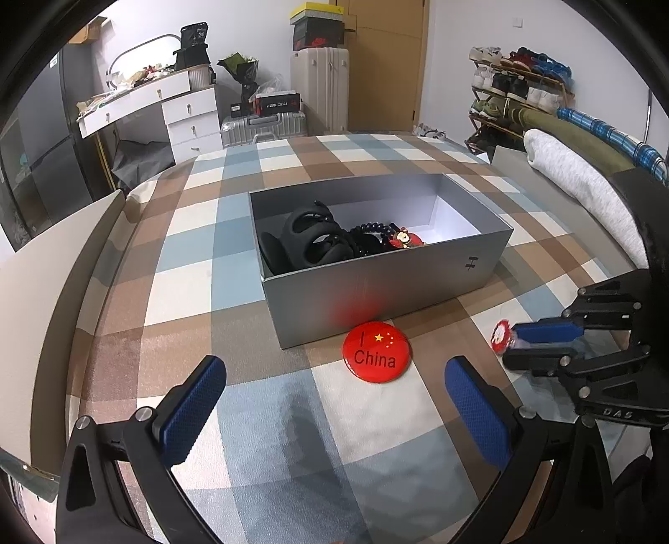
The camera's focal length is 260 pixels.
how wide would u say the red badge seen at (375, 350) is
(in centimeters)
Roughly 4.3 centimeters.
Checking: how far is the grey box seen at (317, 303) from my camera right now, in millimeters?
Estimated at 141 millimeters.
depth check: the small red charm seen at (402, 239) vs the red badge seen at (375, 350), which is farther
Looks like the small red charm.
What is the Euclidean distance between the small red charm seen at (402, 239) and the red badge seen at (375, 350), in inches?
Roughly 3.7 inches.
